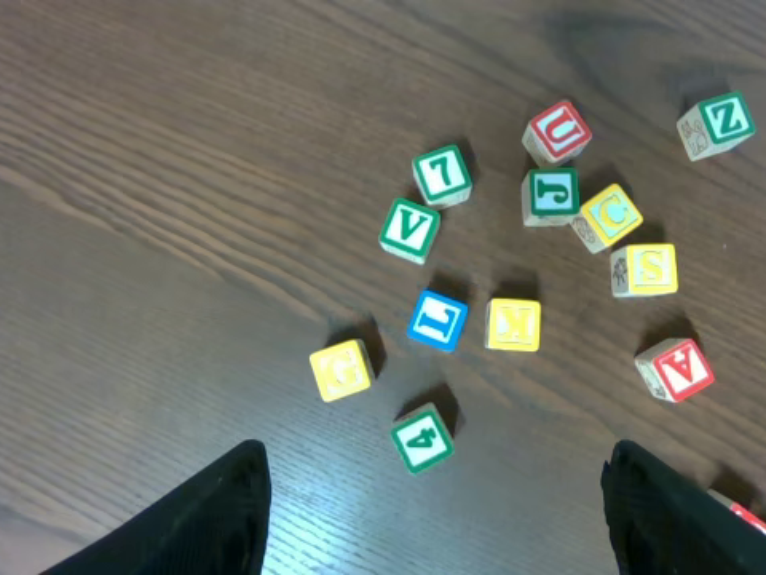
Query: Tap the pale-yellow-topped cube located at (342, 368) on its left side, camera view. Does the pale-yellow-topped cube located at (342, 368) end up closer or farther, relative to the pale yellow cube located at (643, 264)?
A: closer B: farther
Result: A
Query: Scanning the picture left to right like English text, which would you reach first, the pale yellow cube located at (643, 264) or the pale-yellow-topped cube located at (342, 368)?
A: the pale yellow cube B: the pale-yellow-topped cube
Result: B
